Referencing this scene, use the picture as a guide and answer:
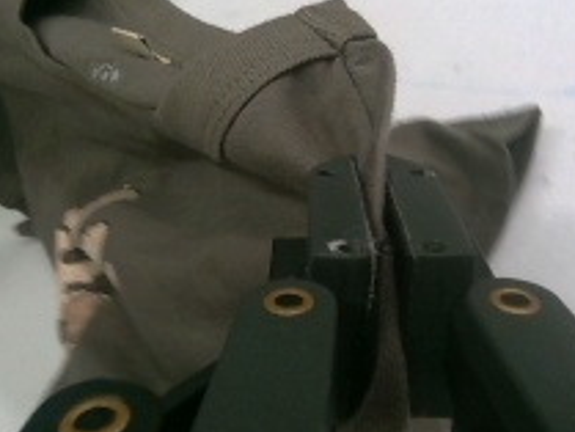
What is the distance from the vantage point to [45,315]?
0.299 m

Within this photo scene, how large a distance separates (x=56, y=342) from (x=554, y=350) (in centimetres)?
26.1

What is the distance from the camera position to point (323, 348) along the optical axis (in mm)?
64

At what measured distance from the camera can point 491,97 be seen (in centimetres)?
25.3

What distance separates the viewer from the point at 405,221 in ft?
0.290

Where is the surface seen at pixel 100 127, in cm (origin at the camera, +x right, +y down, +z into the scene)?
(-6.8, -3.2, 22.0)

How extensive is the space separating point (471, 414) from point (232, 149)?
4.19 inches

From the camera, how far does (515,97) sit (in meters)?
0.247

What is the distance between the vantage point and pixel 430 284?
0.080 m

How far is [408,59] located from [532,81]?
0.069m

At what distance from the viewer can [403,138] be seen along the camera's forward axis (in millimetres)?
236

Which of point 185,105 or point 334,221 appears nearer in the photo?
point 334,221

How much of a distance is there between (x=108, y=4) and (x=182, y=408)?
186 millimetres

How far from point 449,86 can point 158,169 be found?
0.141 metres

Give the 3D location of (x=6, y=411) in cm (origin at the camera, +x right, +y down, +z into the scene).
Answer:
(-12.0, 8.4, 26.8)

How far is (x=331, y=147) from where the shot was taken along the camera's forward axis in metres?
0.153

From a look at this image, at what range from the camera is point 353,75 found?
14.9cm

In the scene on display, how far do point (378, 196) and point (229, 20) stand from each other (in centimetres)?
34.8

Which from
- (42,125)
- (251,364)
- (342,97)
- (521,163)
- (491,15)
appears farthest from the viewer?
(491,15)

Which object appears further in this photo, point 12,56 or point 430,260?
point 12,56

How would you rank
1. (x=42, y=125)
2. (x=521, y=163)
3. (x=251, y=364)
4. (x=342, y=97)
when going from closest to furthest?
1. (x=251, y=364)
2. (x=342, y=97)
3. (x=521, y=163)
4. (x=42, y=125)

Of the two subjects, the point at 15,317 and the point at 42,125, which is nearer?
the point at 42,125

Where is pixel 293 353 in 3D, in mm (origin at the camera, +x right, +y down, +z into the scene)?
(1, 14, 64)
